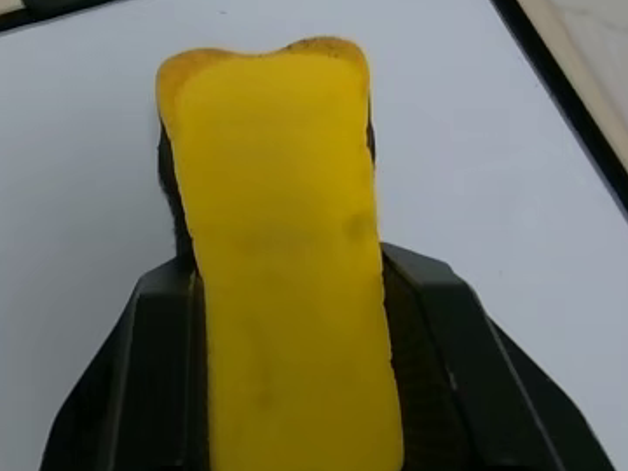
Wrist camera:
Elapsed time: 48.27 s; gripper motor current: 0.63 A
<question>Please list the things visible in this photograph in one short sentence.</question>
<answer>A yellow, block-like object, black gripper jaws, and a white surface with a black edge are visible.</answer>
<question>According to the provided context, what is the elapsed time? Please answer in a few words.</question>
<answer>48.27 s</answer>
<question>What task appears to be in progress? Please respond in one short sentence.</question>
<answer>The gripper appears to be holding a yellow object over or against a white surface.</answer>
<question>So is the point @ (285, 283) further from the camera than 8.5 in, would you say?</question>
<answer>No.</answer>
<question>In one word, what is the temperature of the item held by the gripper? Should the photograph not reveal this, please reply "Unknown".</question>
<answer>Unknown</answer>
